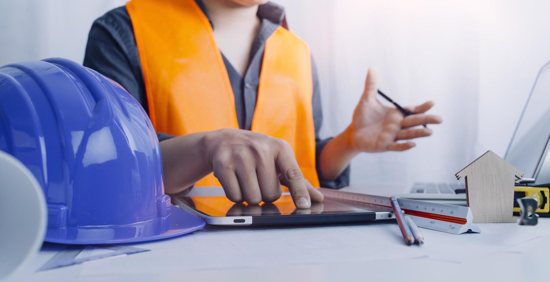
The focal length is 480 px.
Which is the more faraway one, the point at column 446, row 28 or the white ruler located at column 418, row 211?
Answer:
The point at column 446, row 28 lies farther out.
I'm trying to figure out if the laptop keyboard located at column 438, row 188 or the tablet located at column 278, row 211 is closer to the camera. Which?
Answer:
The tablet, by the look of it.
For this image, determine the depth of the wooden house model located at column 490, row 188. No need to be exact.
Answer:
Maybe 52cm.
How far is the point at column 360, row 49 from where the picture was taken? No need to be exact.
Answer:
Around 111cm.
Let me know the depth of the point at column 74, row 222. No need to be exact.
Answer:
Depth: 42cm.
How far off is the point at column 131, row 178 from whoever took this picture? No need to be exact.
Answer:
44cm from the camera.
